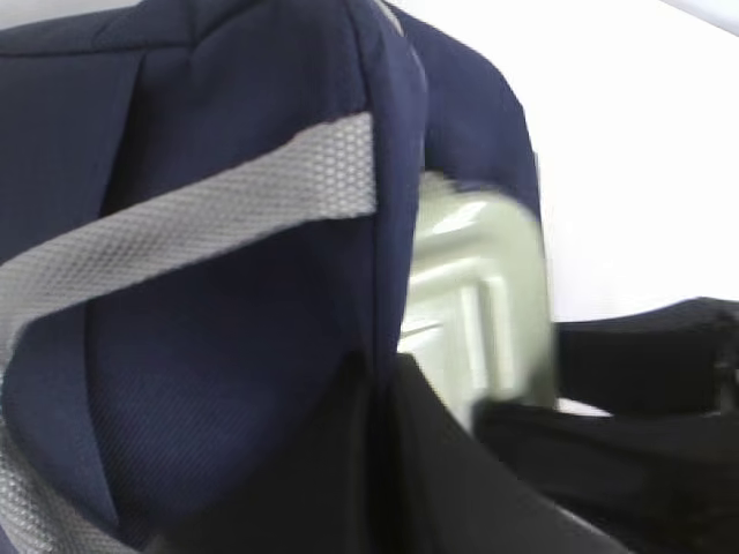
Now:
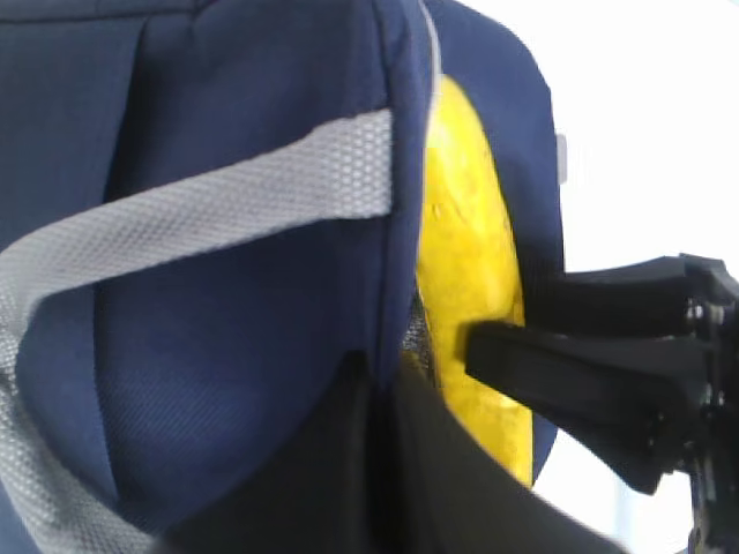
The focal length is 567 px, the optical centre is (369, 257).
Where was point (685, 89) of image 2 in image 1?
[658, 103]
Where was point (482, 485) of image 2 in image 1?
on the gripper
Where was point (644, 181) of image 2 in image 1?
[625, 194]
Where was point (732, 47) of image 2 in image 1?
[703, 60]
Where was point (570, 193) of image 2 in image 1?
[553, 209]
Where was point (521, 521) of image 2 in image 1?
on the gripper
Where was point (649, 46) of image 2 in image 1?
[620, 64]
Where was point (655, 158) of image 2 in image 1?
[634, 171]
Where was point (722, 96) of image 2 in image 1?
[696, 107]
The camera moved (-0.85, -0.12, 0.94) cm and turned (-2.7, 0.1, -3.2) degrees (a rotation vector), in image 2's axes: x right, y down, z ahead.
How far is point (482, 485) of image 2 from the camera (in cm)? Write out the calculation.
Match in image 1: it moves with the camera, so can't triangulate
Depth ≈ 7.1 cm
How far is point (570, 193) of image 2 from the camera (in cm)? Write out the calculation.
Match in image 1: (553, 209)
Lens distortion: small
Without the rotation = (553, 209) rotated by (2.7, -0.1, 3.2) degrees = (556, 192)
Disparity in x = 556 − 570 = -14 px
Pixels from centre = 556 − 369 = 187 px
Depth = (focal length × move right − pixels from centre × move ahead) / disparity = (567 × (-0.85) − 187 × 0.94) / (-14) = (-481.95 − 175.78) / (-14) = -657.73 / (-14) = 47.0 cm
